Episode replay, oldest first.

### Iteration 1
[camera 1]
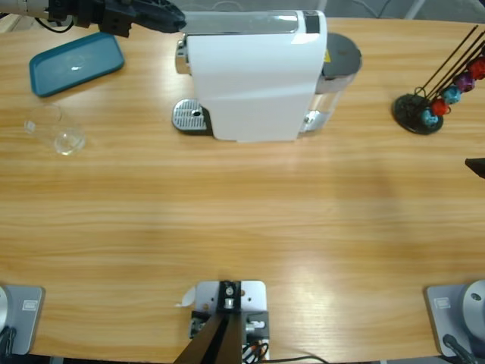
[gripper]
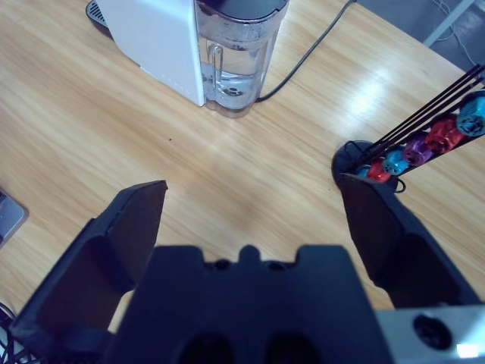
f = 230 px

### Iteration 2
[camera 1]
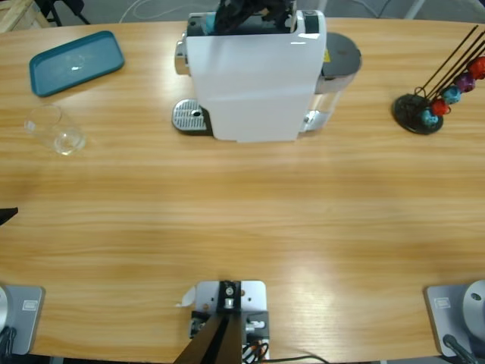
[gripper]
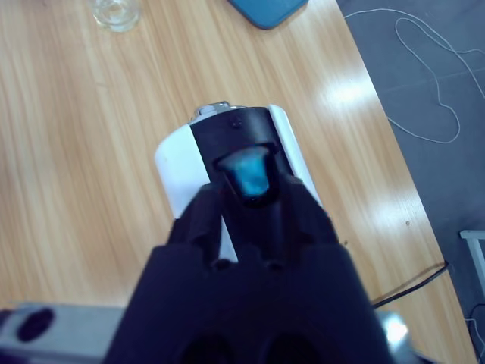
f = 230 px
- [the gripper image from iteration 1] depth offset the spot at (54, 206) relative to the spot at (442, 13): -1.44 m
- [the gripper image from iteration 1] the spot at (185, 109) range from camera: 0.37 m
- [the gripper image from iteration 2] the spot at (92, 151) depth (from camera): 0.31 m
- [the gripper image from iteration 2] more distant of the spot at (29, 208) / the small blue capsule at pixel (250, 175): the spot at (29, 208)
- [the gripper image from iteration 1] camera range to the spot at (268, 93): 0.39 m
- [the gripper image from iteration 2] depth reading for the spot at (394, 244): 0.40 m
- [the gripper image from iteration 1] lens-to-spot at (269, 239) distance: 0.33 m
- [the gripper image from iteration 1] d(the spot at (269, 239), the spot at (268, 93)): 0.25 m
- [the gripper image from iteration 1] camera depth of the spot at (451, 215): 0.37 m
